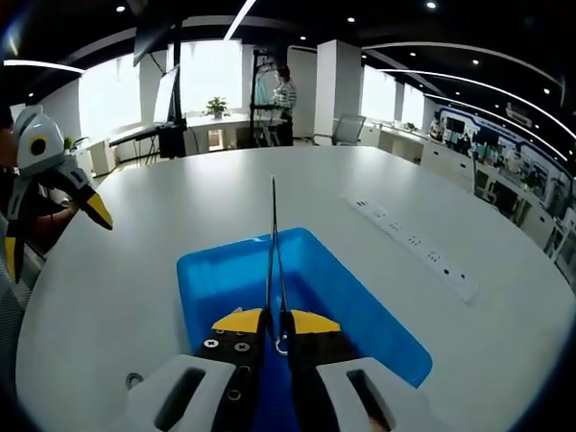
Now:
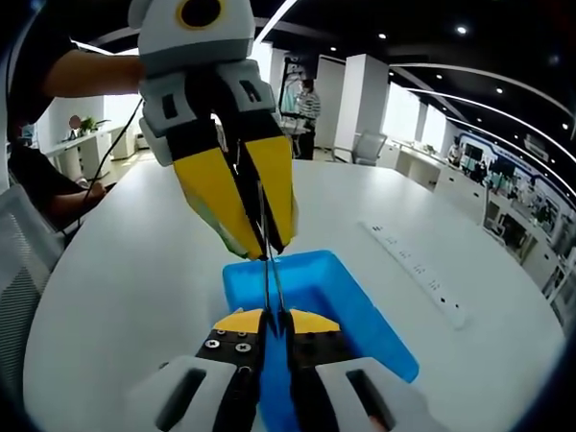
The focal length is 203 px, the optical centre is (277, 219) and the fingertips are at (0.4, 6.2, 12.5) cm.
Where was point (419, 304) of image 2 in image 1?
[419, 278]
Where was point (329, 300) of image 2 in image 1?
[313, 288]
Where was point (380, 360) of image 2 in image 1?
[381, 360]
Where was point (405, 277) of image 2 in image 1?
[400, 251]
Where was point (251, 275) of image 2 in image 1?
[213, 265]
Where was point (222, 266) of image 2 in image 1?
[178, 258]
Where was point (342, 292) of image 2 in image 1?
[324, 276]
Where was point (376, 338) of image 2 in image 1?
[375, 327]
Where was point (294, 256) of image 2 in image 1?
[261, 238]
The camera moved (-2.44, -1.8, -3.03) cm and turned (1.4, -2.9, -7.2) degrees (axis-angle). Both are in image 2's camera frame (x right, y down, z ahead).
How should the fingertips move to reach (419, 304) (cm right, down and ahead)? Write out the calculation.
In image 1: (419, 278)
Lens distortion: too large to triangulate
Estimated depth ≈ 21.5 cm
Right of the camera ≈ 19.8 cm
Down from the camera ≈ 11.9 cm
From the fingertips = (right, down, depth) - fingertips = (19.8, 11.9, 21.5) - (0.4, 6.2, 12.5) = (19.4, 5.7, 9.0) cm
Is that point where the fingertips would close? no
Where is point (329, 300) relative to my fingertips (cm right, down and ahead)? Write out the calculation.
In image 1: (313, 288)
Lens distortion: too large to triangulate
Estimated depth ≈ 21.3 cm
Right of the camera ≈ 5.9 cm
Down from the camera ≈ 9.3 cm
From the fingertips = (right, down, depth) - fingertips = (5.9, 9.3, 21.3) - (0.4, 6.2, 12.5) = (5.5, 3.1, 8.8) cm
Is that point where the fingertips would close? no
